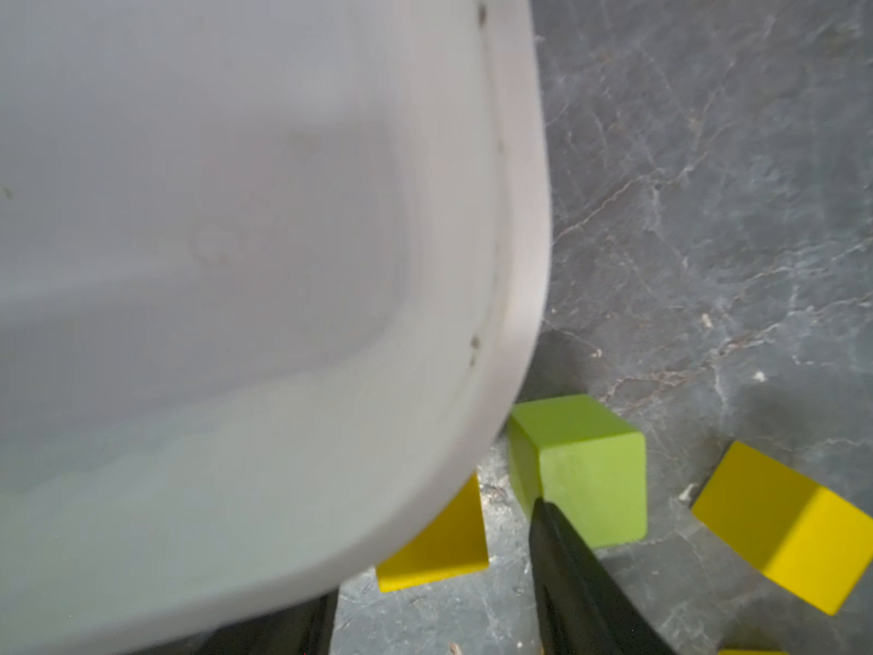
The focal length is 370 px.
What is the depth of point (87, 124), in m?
0.099
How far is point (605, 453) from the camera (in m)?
0.094
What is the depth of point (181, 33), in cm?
9.8
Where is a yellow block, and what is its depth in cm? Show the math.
Pixel: (790, 526)
Edge pixels: (758, 569), (815, 482)
Size in the image = sqrt((815 - 758)**2 + (569 - 482)**2) = 104 px
True size ~ 2.9 cm
Distance from the camera = focal length * true size / size in the image = 370 * 2.9 / 104 = 10.3 cm
